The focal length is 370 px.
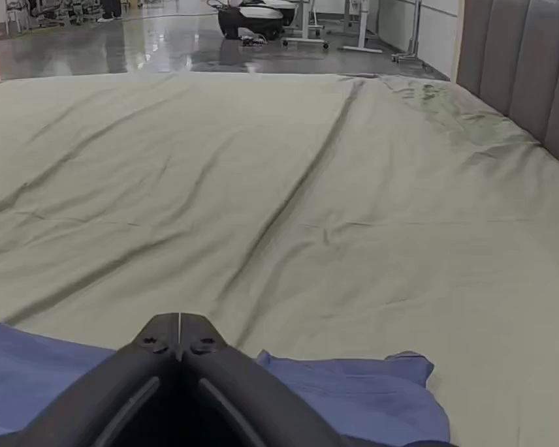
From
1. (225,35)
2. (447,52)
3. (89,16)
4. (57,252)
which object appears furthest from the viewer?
(89,16)

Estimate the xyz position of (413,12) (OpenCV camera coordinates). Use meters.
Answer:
(1.418, -1.944, 3.141)

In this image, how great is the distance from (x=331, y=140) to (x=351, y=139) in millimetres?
44

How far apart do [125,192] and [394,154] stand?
49.3 cm

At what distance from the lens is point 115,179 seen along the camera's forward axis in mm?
544

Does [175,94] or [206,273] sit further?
[175,94]

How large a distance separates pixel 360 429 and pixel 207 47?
13.116 feet

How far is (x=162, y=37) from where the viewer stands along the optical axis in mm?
4098

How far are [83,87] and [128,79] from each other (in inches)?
5.59

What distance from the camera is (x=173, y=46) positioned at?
3.634 meters

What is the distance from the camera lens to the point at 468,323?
1.296ft

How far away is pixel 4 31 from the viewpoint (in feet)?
16.266

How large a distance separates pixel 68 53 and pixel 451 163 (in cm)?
427.7

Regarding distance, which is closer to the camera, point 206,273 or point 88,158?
point 206,273

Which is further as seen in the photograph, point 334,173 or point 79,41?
point 79,41

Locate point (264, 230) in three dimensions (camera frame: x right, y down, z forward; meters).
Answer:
(-0.020, 0.009, 0.488)

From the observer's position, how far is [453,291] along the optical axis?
17.09 inches

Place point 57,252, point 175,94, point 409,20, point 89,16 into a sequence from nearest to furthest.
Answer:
point 57,252 < point 175,94 < point 409,20 < point 89,16

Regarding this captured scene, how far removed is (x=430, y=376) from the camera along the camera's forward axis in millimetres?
341

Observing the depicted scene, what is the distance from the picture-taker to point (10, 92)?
34.64 inches

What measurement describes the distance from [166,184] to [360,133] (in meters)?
0.426

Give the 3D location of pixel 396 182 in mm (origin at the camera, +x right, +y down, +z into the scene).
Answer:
(198, -63, 616)

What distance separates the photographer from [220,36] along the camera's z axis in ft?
13.374
